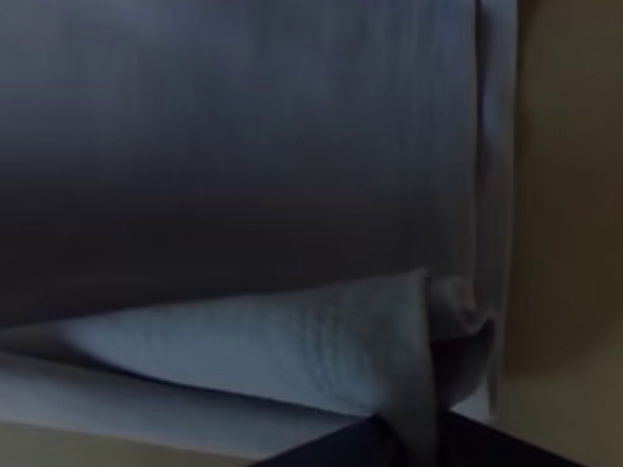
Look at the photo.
Q: Find the distance between the point at (498, 243) and the camera. No need to be exact. Write numbers in words.
A: seventeen centimetres
Q: the depth at the point at (343, 173)? No need to be exact. Write numbers in words.
A: eighteen centimetres
Q: I need to know: is the point at (348, 268) over 30 centimetres from the camera?
A: nope
Q: Please report the distance between the lens and the point at (589, 381). No need to be exact. Write numbers in words.
A: seventeen centimetres
Q: what is distance of the point at (454, 120) to the camera
No need to be exact. Write numbers in words.
A: seventeen centimetres
